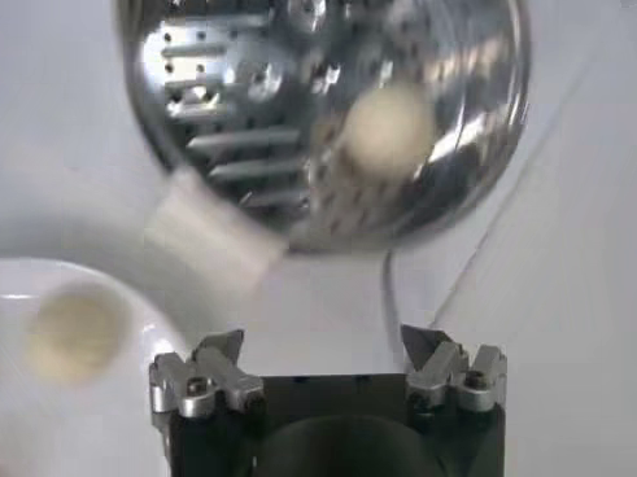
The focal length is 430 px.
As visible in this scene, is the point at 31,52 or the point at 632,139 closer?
the point at 31,52

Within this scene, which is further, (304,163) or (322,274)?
(322,274)

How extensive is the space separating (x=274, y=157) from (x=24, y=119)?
10.36 inches

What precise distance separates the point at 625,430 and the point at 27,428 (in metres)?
0.798

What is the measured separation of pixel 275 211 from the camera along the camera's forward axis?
33.7 centimetres

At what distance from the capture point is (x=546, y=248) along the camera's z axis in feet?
2.002

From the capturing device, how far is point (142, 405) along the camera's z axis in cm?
42.8

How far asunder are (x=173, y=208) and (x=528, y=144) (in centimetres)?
52.8

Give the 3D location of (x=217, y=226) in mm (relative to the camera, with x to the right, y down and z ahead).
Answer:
(-64, -8, 268)

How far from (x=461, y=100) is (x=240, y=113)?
19.2 cm

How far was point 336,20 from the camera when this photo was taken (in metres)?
0.353

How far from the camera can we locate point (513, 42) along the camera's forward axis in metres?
0.342

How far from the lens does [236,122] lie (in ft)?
1.080

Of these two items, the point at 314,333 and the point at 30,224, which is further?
the point at 314,333

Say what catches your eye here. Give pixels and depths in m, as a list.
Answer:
- steamer (219, 77): 0.325 m
- baozi (388, 126): 0.324 m

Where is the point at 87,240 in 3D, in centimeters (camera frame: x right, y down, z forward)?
(-23.1, 0.2, 42.2)

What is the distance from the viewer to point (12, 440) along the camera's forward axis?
0.392 meters

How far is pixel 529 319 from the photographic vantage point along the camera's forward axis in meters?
0.596
